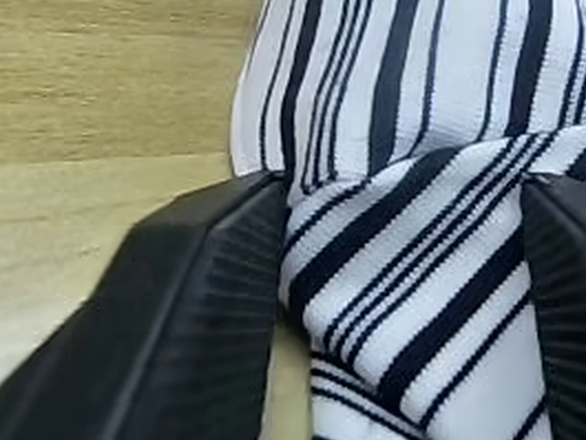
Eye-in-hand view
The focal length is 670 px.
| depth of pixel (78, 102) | 0.107 m |
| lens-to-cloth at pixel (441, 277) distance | 0.096 m |
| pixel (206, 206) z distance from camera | 0.087 m |
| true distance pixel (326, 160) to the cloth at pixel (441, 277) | 0.025 m |
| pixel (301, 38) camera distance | 0.115 m |
